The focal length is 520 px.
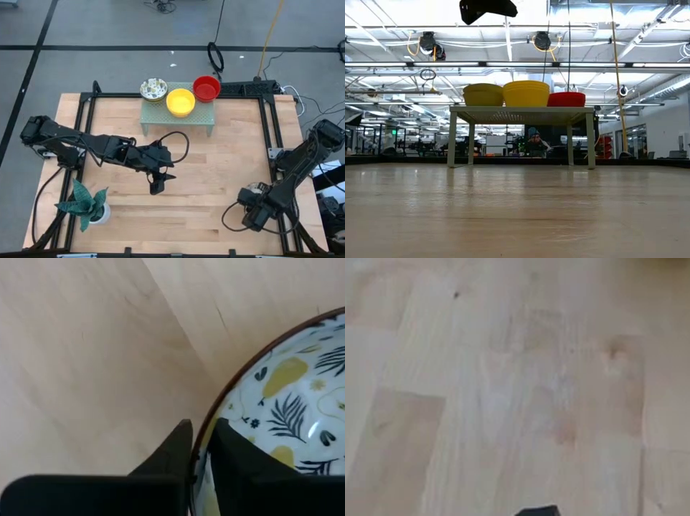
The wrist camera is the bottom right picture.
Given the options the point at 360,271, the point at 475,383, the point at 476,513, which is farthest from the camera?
the point at 360,271

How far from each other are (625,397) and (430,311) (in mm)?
162

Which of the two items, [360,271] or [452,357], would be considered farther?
[360,271]

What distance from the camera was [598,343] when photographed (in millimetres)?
401

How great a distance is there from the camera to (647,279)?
43.5 cm

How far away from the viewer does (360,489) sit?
0.339m

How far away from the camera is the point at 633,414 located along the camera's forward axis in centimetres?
36.8

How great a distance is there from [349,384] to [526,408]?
12.3 cm

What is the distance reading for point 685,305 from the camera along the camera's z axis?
16.60 inches

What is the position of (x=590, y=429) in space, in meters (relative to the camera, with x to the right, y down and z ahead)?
(0.052, 0.030, 0.362)

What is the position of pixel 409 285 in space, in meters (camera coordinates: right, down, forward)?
(-0.081, -0.078, 0.427)

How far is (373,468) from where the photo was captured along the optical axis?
34.7 centimetres

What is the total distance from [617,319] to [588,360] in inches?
1.89

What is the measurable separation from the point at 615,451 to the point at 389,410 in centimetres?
15.7

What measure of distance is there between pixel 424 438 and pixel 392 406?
0.109ft

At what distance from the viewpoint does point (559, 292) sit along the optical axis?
0.426 meters

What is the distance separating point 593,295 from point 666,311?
2.44 inches

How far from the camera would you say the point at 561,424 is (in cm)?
36.4

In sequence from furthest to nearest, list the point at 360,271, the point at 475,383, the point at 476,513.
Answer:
1. the point at 360,271
2. the point at 475,383
3. the point at 476,513

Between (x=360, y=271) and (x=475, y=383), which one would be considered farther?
(x=360, y=271)

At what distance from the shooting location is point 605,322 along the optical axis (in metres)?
0.411

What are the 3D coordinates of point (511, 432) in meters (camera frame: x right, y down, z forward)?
(-0.003, 0.032, 0.360)

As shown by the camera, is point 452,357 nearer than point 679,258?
Yes
